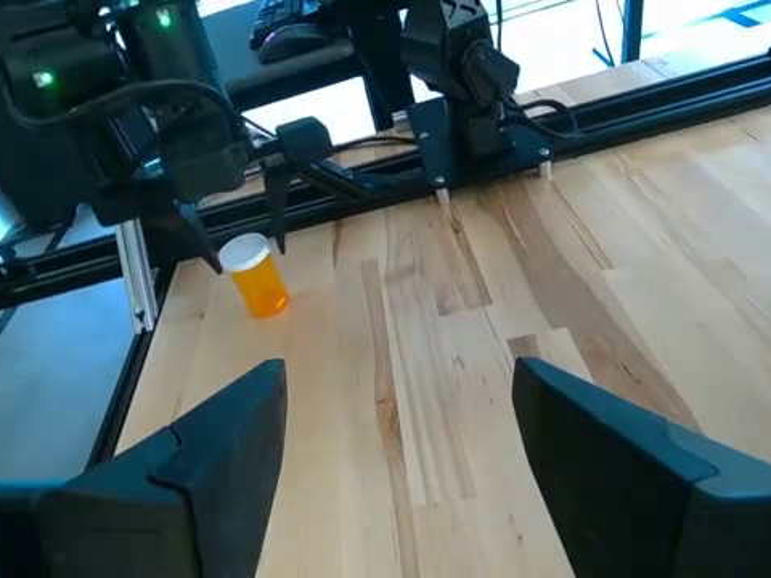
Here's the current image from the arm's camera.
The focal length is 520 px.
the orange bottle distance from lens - 43.7 cm
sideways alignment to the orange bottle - 10.5 cm left
